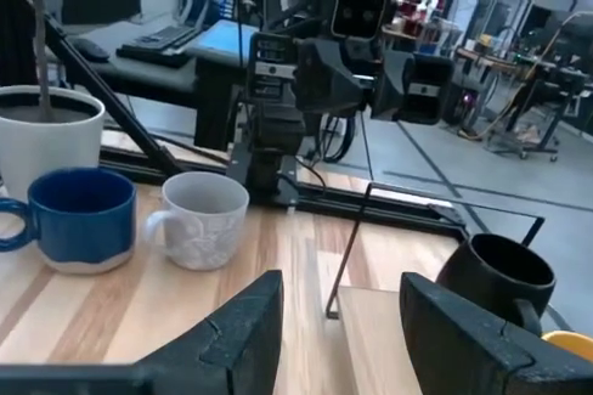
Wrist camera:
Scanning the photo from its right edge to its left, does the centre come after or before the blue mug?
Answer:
Before.
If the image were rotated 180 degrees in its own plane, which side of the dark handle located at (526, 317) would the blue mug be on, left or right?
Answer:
Right.
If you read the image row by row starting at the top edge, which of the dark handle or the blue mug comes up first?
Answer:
The blue mug.
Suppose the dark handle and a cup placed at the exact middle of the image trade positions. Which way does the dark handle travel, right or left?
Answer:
Left.
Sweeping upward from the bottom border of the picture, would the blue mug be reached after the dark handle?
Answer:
Yes.
